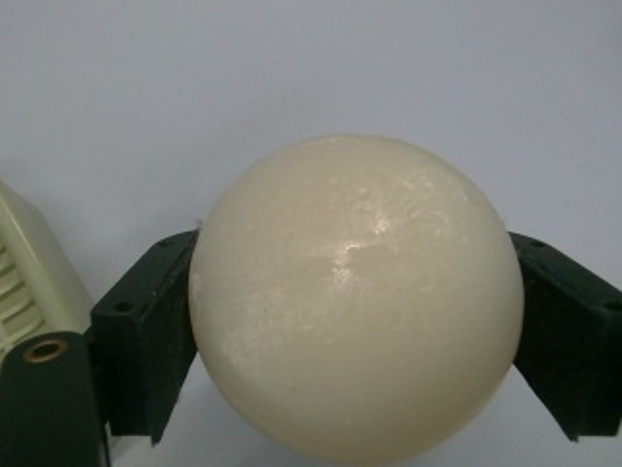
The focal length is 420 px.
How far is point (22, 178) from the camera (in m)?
0.196
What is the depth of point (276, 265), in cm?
7.1
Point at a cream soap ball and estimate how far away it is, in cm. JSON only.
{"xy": [356, 294], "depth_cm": 6.7}
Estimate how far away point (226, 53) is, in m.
0.238
